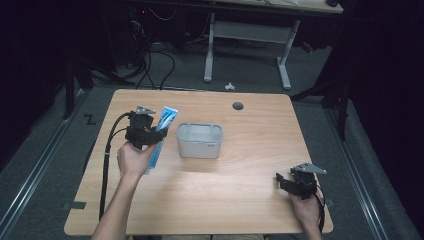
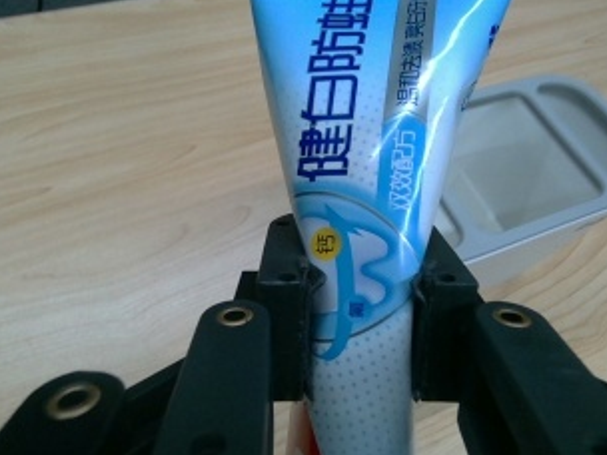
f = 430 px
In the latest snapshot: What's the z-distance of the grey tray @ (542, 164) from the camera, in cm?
Approximately 21.5 cm.
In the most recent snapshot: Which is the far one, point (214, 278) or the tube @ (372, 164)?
The more distant is point (214, 278).
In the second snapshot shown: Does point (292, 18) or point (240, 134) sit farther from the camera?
Point (240, 134), by depth.
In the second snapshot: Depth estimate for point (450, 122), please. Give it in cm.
Close to 8.0 cm.
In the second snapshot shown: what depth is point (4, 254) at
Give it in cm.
25.8 cm from the camera.
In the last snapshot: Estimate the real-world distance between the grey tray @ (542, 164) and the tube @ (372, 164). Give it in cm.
~17.3 cm
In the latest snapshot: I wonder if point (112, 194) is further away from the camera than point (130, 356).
Yes
